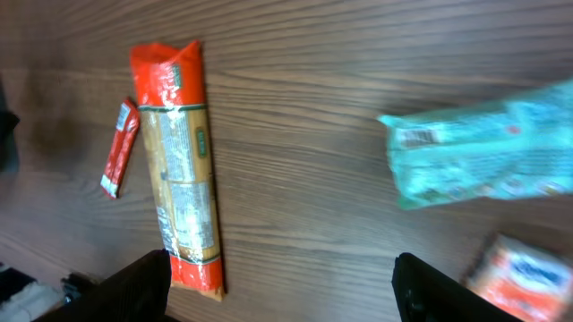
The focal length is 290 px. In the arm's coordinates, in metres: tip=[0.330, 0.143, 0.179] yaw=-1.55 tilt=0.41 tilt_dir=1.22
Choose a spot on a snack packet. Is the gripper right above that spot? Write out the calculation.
Snack packet: at (488, 148)
Where the gripper would land: (364, 145)
Offset right in the picture ≈ 0.088 m
Offset up in the picture ≈ 0.010 m
Picture right, in the arm's axes = (cos(yaw), sin(yaw)) = (cos(-1.55), sin(-1.55)) = (0.021, -1.000)
Picture up, in the arm's axes = (-sin(yaw), cos(yaw)) = (1.000, 0.021)
Move = offset right * picture right + offset up * picture up = 0.088 * (0.021, -1.000) + 0.010 * (1.000, 0.021) = (0.012, -0.088) m
Goal = tip + move = (0.330, 0.143) + (0.012, -0.088) = (0.342, 0.055) m
Length of the move = sqrt(0.012^2 + (-0.088)^2) = 0.089 m
Lined up (within 0.02 m)? 0.089 >= 0.02, so no
